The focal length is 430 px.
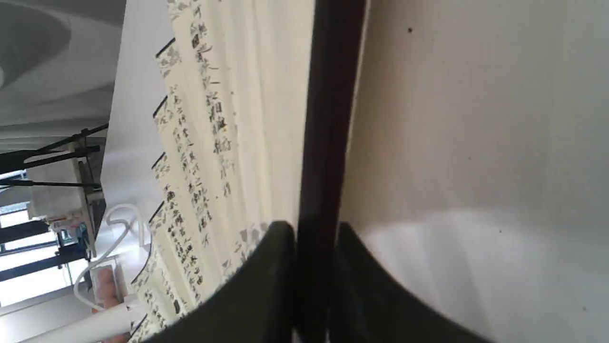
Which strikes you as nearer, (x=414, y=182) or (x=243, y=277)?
(x=243, y=277)

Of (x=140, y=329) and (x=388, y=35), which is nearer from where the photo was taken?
(x=388, y=35)

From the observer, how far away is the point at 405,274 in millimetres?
155

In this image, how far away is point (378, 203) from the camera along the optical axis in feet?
0.53

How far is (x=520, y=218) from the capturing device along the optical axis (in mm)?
112

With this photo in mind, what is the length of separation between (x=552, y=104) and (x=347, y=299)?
6.5 centimetres

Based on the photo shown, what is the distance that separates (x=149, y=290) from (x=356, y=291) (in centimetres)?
46.3

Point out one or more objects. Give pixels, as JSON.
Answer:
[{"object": "cream pleats", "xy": [228, 119]}]

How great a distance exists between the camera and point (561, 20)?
95 mm

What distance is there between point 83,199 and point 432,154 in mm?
2824

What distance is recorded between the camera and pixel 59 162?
248.4 centimetres

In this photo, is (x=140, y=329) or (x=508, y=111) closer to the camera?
(x=508, y=111)

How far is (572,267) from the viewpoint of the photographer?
103mm

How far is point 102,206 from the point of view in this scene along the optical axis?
8.765 ft

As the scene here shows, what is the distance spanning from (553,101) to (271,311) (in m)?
0.08

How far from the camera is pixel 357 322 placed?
2.68 inches

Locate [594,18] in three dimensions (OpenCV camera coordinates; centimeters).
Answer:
(5.9, -2.7, 8.9)

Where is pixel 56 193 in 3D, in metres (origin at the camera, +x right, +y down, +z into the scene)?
(-1.494, 0.264, 2.579)
